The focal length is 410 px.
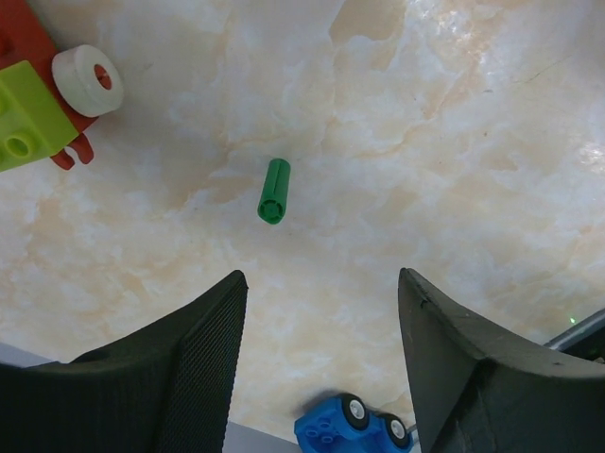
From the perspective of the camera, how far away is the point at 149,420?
0.07 meters

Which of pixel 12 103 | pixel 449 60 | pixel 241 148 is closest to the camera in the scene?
pixel 12 103

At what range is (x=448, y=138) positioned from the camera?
0.645 ft

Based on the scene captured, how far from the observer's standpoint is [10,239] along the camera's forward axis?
0.25 meters

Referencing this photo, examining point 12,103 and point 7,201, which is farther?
point 7,201

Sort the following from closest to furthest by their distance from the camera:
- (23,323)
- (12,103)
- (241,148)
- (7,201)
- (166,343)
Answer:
(166,343) < (12,103) < (241,148) < (7,201) < (23,323)

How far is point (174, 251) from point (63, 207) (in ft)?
0.21

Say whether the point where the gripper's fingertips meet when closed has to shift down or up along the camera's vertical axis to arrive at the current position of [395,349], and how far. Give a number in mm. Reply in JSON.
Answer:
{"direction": "down", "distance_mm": 71}

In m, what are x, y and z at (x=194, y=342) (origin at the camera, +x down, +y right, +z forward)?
(0.025, -0.023, 0.089)

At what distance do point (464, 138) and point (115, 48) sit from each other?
165 mm

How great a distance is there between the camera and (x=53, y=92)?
0.17 meters

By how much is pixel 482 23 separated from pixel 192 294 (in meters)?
0.22

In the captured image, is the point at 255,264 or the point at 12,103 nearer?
the point at 12,103

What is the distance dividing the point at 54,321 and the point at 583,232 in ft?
1.14

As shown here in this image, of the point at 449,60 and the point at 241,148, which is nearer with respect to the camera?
the point at 449,60

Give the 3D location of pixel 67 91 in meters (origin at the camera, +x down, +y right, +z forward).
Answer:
(-0.054, -0.093, 0.165)

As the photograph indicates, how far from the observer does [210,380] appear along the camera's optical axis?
10.1 centimetres

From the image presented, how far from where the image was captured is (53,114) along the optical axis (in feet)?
0.54

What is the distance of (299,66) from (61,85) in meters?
0.10

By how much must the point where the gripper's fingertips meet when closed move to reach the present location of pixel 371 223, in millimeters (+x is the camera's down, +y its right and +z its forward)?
(-21, 32, 80)

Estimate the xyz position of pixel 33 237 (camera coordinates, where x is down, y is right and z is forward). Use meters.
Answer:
(0.006, -0.158, 0.246)

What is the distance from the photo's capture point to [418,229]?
0.757 ft

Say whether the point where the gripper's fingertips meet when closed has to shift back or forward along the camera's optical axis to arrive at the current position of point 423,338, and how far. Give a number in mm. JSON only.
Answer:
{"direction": "back", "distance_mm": 41}

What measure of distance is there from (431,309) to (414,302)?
0.02 meters

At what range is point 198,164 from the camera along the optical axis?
0.696 ft

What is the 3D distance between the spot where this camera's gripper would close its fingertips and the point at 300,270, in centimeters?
10.4

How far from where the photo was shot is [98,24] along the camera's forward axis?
6.88 inches
